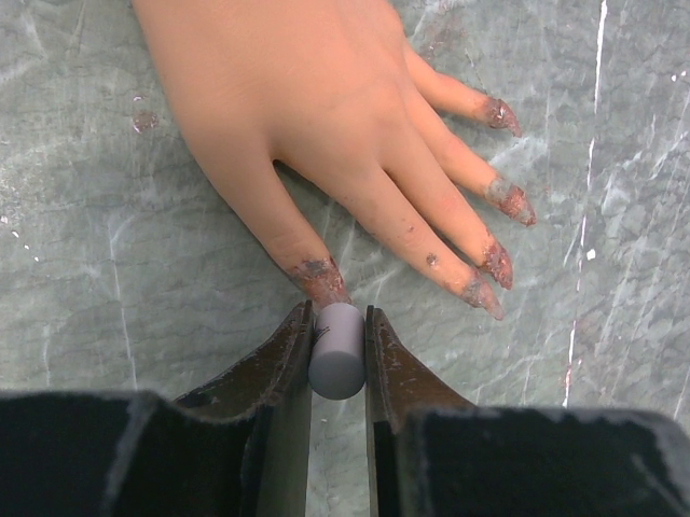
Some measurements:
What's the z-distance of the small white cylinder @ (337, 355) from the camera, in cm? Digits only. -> 11.8
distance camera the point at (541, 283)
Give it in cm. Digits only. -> 23.6
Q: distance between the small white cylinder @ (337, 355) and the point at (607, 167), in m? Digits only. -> 0.209
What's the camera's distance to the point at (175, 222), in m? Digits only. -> 0.157
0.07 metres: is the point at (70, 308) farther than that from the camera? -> yes
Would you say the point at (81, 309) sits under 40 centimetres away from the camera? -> yes
